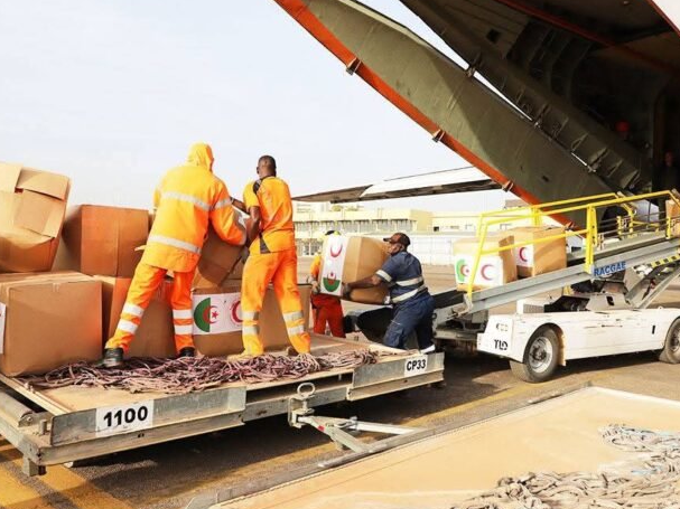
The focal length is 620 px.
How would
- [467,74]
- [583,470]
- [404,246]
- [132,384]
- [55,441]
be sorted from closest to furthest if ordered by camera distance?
[583,470]
[55,441]
[132,384]
[404,246]
[467,74]

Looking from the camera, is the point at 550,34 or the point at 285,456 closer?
the point at 285,456

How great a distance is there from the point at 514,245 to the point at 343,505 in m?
5.52

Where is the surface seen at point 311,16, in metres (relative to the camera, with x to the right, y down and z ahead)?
(-0.37, -3.16, 8.22)

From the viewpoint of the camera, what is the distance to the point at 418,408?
586cm

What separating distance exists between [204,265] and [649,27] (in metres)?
8.89

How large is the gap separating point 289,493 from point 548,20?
9.59 m

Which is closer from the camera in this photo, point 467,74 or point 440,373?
point 440,373

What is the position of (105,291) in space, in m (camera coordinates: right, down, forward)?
(-1.73, 0.27, 4.66)

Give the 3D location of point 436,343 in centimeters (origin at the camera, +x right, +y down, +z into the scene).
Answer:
(129, 120, 824)

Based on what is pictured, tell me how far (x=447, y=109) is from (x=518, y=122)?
51.7 inches

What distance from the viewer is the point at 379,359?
5488 mm

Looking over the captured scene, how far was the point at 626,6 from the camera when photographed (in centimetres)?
947

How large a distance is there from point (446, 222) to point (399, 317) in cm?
5931

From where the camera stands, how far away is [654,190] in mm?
11352

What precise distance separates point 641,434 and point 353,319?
4642 millimetres

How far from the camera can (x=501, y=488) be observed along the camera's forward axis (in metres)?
2.36

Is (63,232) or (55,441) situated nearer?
(55,441)

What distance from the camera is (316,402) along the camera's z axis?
4597mm

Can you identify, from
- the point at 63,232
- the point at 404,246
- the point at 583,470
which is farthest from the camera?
the point at 404,246

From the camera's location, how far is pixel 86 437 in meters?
3.45

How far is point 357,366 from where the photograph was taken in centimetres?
501

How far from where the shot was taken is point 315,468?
264 cm
